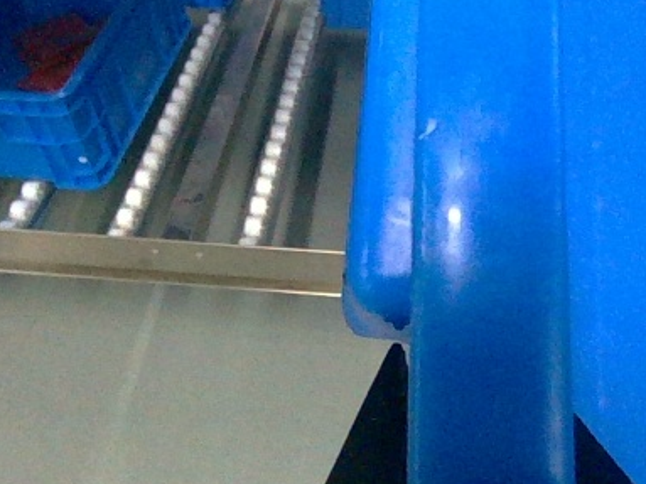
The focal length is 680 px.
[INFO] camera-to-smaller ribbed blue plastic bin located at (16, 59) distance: 110.6 cm.
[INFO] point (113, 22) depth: 91.4 cm.
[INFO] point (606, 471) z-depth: 6.8 cm.
